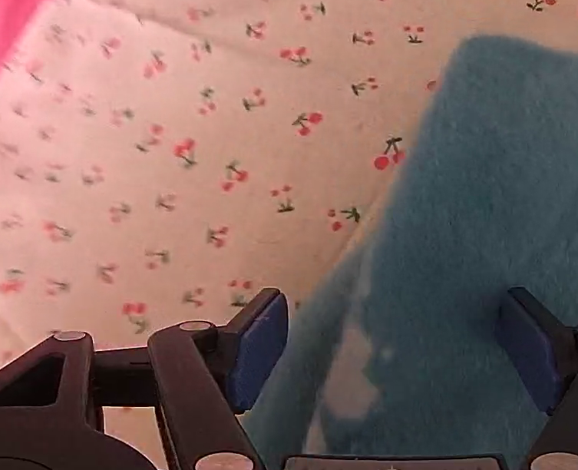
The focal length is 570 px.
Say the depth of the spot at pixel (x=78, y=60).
13.7 inches
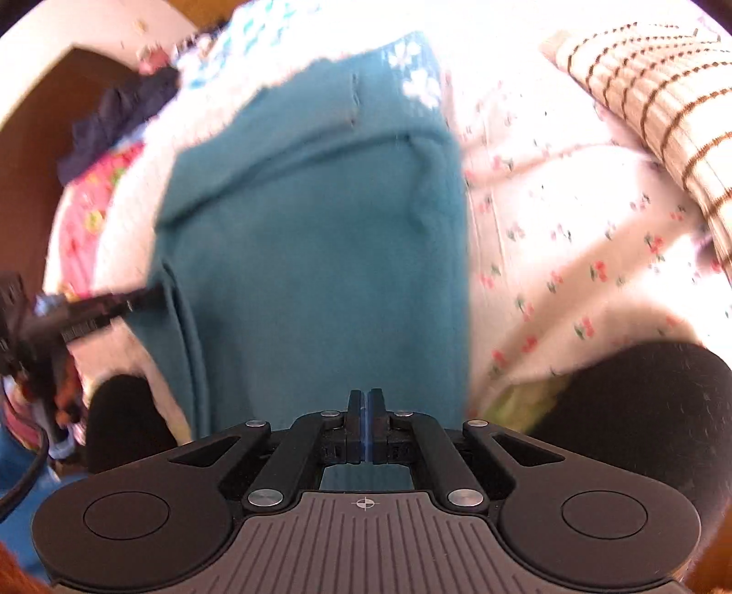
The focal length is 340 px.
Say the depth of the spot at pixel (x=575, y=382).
6.7 inches
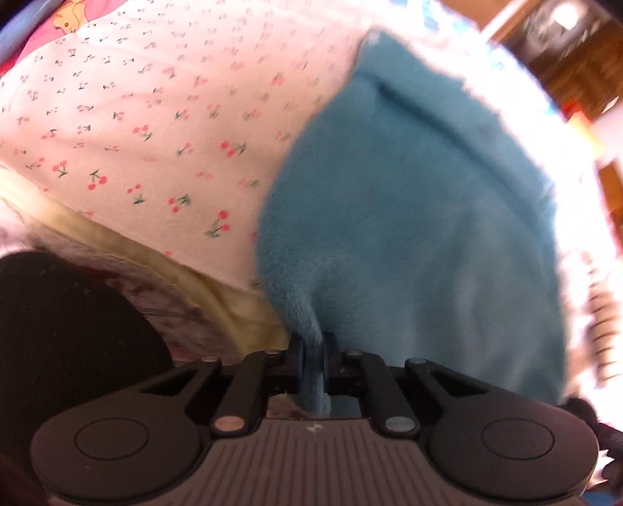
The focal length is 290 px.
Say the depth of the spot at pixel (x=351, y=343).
6.1 inches
